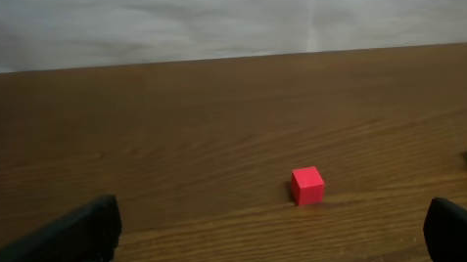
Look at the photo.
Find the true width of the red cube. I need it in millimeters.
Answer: 34 mm
